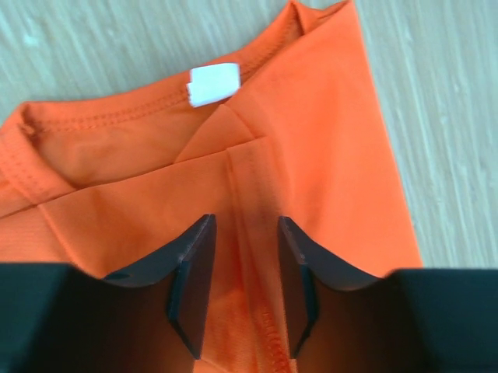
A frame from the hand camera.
Operator: How far apart are the white tag near column 213, row 83 and the orange t-shirt near column 106, row 176 in real space, point to point?
Robot: Close to 6.8cm.
Operator: To grasp the white tag near column 213, row 83, what opening width is needed?
Robot: About 1.7cm.
Operator: Depth of the orange t-shirt near column 106, row 176 from the viewer?
Robot: 14.2cm, roughly.
Operator: How much length does the white tag near column 213, row 83 have?
Robot: Maybe 2.7cm.
